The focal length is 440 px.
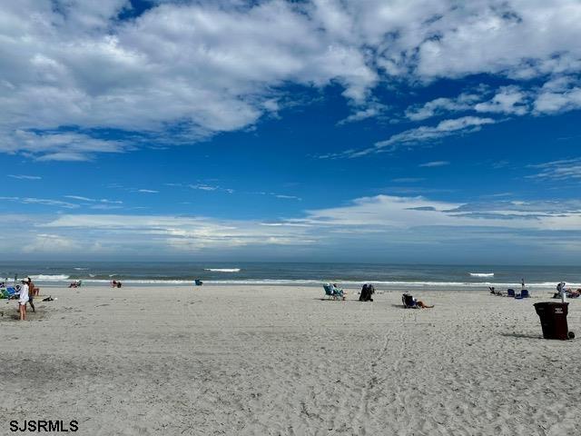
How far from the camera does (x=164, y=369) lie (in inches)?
336

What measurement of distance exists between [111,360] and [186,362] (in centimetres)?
160

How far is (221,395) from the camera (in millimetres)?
7004

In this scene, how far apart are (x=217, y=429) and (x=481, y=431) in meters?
3.38

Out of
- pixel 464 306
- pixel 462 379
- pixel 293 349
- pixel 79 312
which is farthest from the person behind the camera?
pixel 464 306

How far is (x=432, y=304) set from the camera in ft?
69.7

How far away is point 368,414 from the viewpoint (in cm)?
617

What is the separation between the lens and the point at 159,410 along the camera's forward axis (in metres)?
6.32

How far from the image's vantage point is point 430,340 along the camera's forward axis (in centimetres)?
1154

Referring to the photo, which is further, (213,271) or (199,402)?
(213,271)

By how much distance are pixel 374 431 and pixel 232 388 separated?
8.79 ft

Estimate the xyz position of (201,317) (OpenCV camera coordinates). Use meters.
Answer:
(-3.20, 3.56, 15.77)

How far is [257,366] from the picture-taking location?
878 cm

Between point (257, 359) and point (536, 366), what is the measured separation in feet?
18.4

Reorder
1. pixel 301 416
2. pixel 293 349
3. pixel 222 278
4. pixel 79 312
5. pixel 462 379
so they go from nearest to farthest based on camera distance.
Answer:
1. pixel 301 416
2. pixel 462 379
3. pixel 293 349
4. pixel 79 312
5. pixel 222 278

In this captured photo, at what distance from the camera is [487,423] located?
5855 millimetres

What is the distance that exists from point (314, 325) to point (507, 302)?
14.0 metres

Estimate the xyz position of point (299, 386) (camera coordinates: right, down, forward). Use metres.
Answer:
(0.15, 2.85, 7.45)

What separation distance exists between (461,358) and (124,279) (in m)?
45.3

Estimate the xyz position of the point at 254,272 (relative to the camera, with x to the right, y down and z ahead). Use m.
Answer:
(-5.54, 8.49, 68.12)

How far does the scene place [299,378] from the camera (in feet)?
26.0

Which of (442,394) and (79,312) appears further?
(79,312)

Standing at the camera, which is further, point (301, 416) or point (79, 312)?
point (79, 312)
